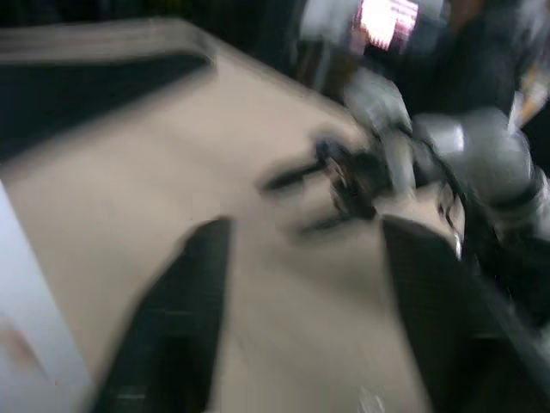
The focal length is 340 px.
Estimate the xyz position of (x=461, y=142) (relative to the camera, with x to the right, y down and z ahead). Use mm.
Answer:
(185, -65, 335)

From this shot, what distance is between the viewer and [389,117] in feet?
0.972

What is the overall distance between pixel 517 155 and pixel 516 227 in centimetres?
9.2

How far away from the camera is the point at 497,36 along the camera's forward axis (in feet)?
2.865

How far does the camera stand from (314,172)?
369 millimetres

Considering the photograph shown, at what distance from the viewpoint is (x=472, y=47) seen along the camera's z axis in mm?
901

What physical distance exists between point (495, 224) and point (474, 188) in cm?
6.7

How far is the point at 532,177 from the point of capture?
1.117 feet

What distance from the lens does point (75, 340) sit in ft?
0.811

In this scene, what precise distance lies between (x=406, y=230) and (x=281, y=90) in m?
0.682

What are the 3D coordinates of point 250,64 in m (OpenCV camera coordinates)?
(-0.057, -0.326, 0.774)

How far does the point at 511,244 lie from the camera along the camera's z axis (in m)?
0.395

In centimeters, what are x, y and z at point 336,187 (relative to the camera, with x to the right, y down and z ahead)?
(6.2, -2.1, 34.4)

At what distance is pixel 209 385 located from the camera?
2.80 inches

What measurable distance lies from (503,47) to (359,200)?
83.9 cm

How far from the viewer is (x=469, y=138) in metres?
0.338

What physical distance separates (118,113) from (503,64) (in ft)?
3.017

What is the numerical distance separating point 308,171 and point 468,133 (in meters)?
0.166
